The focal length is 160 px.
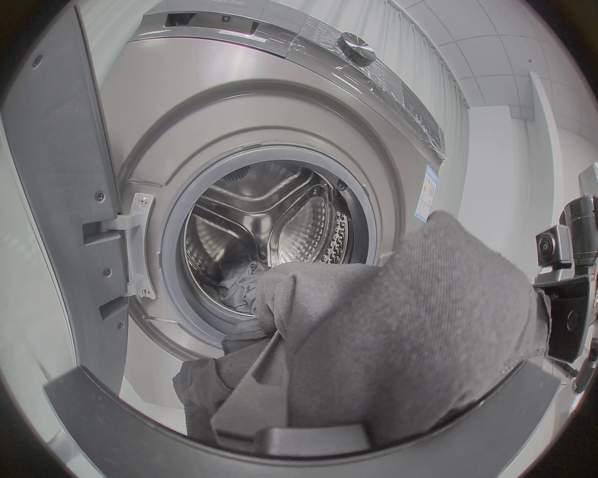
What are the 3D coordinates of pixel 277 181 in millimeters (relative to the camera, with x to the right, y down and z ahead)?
(-59, -167, 455)

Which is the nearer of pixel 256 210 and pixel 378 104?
pixel 378 104

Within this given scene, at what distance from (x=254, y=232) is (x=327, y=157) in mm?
333

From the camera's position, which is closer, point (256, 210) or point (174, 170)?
point (174, 170)

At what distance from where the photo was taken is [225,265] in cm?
43.5

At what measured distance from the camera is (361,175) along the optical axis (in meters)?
0.211

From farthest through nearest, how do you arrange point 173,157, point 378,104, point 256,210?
point 256,210
point 378,104
point 173,157

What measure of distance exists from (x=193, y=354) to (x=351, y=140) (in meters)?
0.400

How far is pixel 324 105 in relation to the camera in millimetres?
161

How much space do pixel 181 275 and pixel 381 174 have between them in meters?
0.318

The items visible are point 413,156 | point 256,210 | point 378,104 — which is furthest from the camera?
point 256,210

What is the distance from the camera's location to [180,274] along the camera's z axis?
0.176 metres

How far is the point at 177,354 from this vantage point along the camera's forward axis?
18.5cm

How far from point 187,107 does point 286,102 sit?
105 mm

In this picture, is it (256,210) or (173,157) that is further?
(256,210)

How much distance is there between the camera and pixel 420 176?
0.250 meters

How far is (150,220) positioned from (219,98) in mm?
147

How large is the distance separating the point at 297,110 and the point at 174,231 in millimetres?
191

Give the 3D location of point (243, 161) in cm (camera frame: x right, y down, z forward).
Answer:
(-5.6, -7.9, 15.2)

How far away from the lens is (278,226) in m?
0.481

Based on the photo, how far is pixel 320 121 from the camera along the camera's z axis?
0.168 metres

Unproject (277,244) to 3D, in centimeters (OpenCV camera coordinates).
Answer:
(-6.3, 1.8, 49.7)

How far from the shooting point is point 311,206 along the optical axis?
525mm
